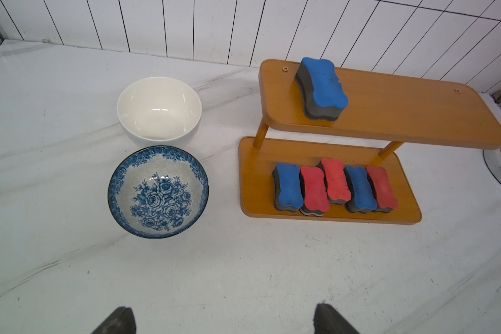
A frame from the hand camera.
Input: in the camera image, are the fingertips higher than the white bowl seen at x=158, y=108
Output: No.
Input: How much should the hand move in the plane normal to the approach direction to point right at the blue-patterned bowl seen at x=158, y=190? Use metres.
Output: 0.083 m left; 0.063 m down.
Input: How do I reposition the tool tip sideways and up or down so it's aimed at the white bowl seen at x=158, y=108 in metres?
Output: 0.096 m left; 0.027 m up.
